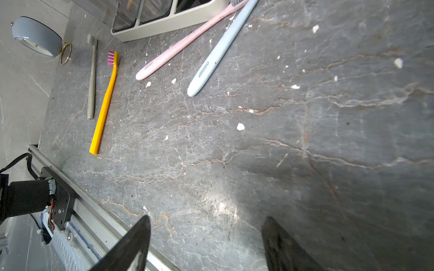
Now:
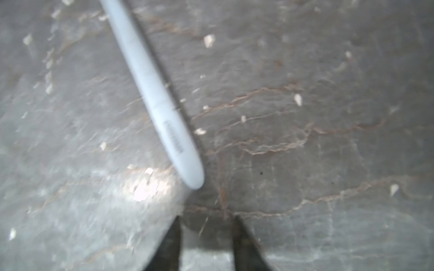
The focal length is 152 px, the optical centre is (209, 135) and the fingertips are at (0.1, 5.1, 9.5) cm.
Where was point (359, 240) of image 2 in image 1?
out of view
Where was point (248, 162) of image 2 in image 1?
[335, 112]
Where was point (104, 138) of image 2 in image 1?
[230, 88]
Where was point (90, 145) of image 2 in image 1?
[222, 91]
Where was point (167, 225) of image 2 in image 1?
[254, 152]
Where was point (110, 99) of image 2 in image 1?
[241, 66]
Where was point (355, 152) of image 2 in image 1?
out of view
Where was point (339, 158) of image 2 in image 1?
out of view
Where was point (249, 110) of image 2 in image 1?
[342, 72]
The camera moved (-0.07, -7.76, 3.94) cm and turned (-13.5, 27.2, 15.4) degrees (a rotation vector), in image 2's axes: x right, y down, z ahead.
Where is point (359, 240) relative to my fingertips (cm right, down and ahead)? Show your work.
Match in image 1: out of view, so can't triangulate
Depth by eye ≈ 9.8 cm
Right of the camera ≈ 9.7 cm
Down from the camera ≈ 6.3 cm
From the fingertips = (right, down, depth) - fingertips = (9.7, 6.3, 9.8) - (0.1, 5.1, 9.5) = (9.6, 1.2, 0.3) cm
If I closed now, would that point be between the fingertips? no
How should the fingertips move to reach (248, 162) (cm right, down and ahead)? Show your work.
Match in image 1: (335, 112)
Lens distortion: small
Without the rotation = (335, 112) rotated by (13.5, -27.2, -15.4) degrees = (235, 62)
Disparity in y = 62 - 162 = -100 px
Pixels from centre = 62 - 135 = -73 px
Depth = (focal length × move down - pixels from centre × move ahead) / disparity = (152 × (-7.76) - (-73) × 3.94) / (-100) = (-1179.52 - (-287.62)) / (-100) = -891.9 / (-100) = 8.9 cm
Right of the camera ≈ 2.3 cm
Down from the camera ≈ 1.4 cm
From the fingertips = (right, down, depth) - fingertips = (2.3, 1.4, 8.9) - (0.1, 5.1, 9.5) = (2.2, -3.7, -0.6) cm
If I closed now, would that point be between the fingertips? no
